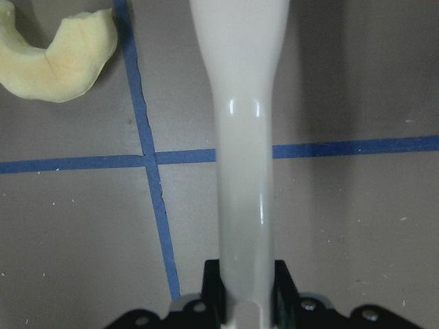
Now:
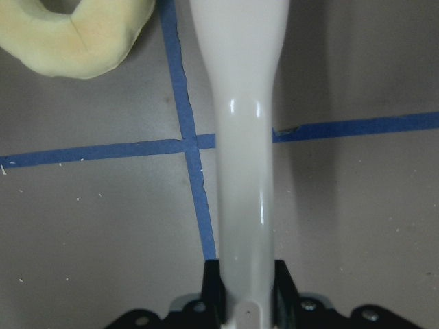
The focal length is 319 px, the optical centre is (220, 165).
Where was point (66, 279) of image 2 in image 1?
[43, 274]
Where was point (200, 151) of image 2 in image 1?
[158, 166]
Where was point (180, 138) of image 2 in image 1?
[141, 154]
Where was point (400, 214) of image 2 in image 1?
[330, 227]
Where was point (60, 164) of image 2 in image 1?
[38, 173]
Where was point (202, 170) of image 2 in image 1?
[160, 182]
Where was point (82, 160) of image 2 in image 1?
[57, 169]
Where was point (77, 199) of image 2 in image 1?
[53, 203]
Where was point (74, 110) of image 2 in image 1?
[51, 126]
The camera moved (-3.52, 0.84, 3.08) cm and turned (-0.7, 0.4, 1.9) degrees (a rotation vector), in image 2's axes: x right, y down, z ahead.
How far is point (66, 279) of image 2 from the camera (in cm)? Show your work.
In image 1: (43, 274)
Lens distortion: small
Without the rotation = (43, 274) rotated by (0.7, -0.4, -1.9) degrees = (44, 276)
Shift in x = 44 - 66 = -22 px
Pixels from centre = 44 - 220 = -176 px
Depth = (focal length * move right - pixels from centre * move ahead) / shift = (319 * (-3.52) - (-176) * 3.08) / (-22) = (-1122.88 - (-542.08)) / (-22) = -580.8 / (-22) = 26.4 cm
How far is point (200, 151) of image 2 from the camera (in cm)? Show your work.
In image 1: (158, 166)
Lens distortion: small
Without the rotation = (158, 166) rotated by (0.7, -0.4, -1.9) degrees = (156, 164)
Shift in x = 156 - 200 = -44 px
Pixels from centre = 156 - 220 = -64 px
Depth = (focal length * move right - pixels from centre * move ahead) / shift = (319 * (-3.52) - (-64) * 3.08) / (-44) = (-1122.88 - (-197.12)) / (-44) = -925.76 / (-44) = 21.0 cm
